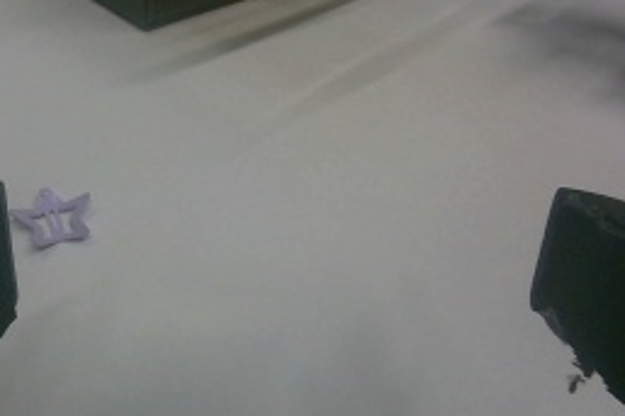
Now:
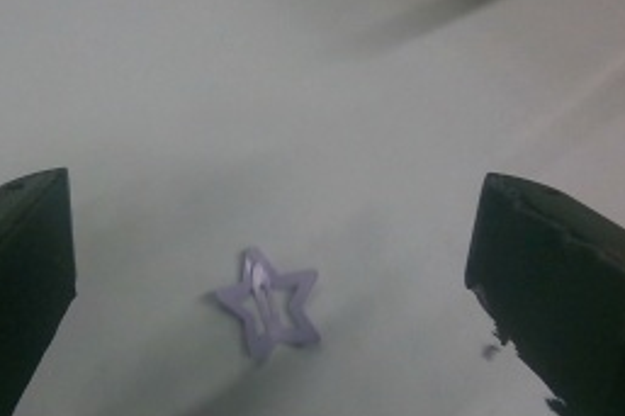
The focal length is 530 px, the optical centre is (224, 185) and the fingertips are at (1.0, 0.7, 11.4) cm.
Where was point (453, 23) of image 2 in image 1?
[213, 60]
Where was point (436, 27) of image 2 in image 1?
[201, 62]
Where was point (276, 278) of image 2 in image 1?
[61, 204]
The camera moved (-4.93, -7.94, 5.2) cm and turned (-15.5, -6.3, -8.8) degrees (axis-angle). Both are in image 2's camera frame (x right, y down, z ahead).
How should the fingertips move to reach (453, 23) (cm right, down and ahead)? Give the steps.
In image 1: (213, 60)
Lens distortion: small
Without the rotation = (213, 60) rotated by (15.5, 6.3, 8.8) degrees = (307, -102)
Parallax in x = 307 - 453 = -146 px
Pixels from centre = 307 - 224 = 83 px
Depth = (focal length · move right - pixels from centre · move ahead) / parallax = (530 · (-4.93) - 83 · 5.2) / (-146) = (-2612.9 - 431.6) / (-146) = -3044.5 / (-146) = 20.9 cm
Right of the camera = (x - centre x) · depth / focal length = (453 - 224) · 20.9 / 530 = 9.0 cm
Down from the camera = (y - centre y) · depth / focal length = (23 - 185) · 20.9 / 530 = -6.4 cm
Offset = (right, down, depth) - fingertips = (9.0, -6.4, 20.9) - (1.0, 0.7, 11.4) = (8.0, -7.1, 9.5) cm
Between the fingers? no
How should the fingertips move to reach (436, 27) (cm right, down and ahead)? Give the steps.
In image 1: (201, 62)
Lens distortion: small
Without the rotation = (201, 62) rotated by (15.5, 6.3, 8.8) degrees = (293, -102)
Parallax in x = 293 - 436 = -143 px
Pixels from centre = 293 - 224 = 69 px
Depth = (focal length · move right - pixels from centre · move ahead) / parallax = (530 · (-4.93) - 69 · 5.2) / (-143) = (-2612.9 - 358.8) / (-143) = -2971.7 / (-143) = 20.8 cm
Right of the camera = (x - centre x) · depth / focal length = (436 - 224) · 20.8 / 530 = 8.3 cm
Down from the camera = (y - centre y) · depth / focal length = (27 - 185) · 20.8 / 530 = -6.2 cm
Offset = (right, down, depth) - fingertips = (8.3, -6.2, 20.8) - (1.0, 0.7, 11.4) = (7.3, -6.9, 9.4) cm
Between the fingers? no
